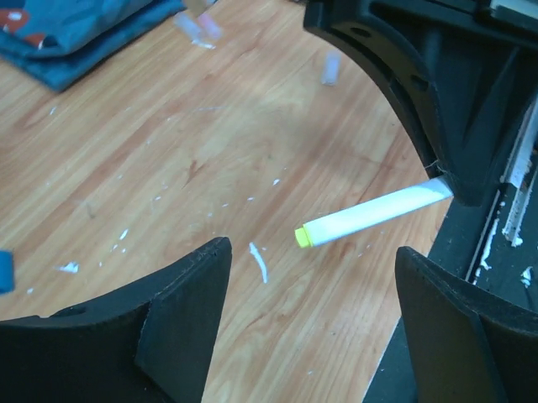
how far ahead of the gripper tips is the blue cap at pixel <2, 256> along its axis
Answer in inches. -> 2 inches or so.
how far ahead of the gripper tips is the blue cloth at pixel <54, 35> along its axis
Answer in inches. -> 9 inches or so.
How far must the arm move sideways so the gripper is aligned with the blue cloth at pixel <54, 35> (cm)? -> I'd say 23 centimeters left.
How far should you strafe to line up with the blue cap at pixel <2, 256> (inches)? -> Looks like 9 inches left.
